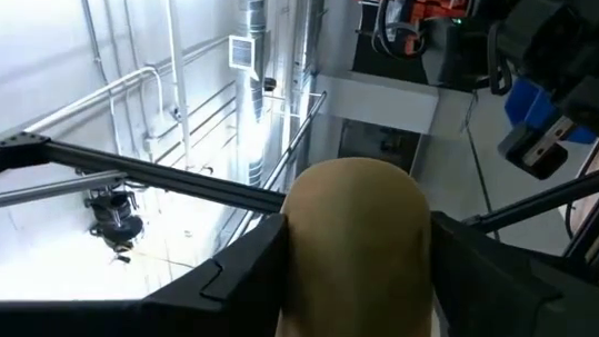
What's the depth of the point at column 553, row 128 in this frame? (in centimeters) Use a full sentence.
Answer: The point at column 553, row 128 appears at a camera distance of 28.8 centimeters.
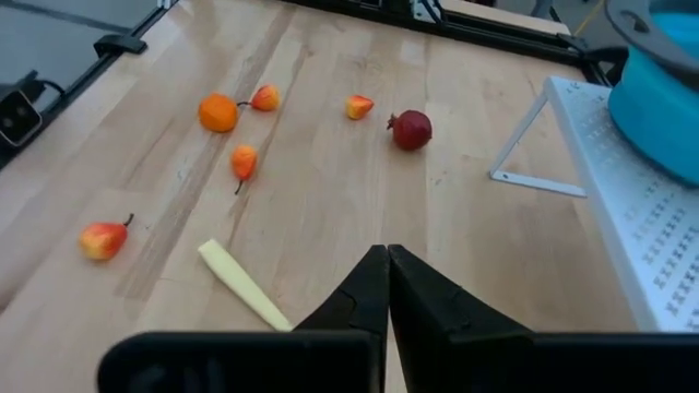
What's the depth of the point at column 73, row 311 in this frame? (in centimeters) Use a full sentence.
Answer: The point at column 73, row 311 appears at a camera distance of 27.2 centimeters.
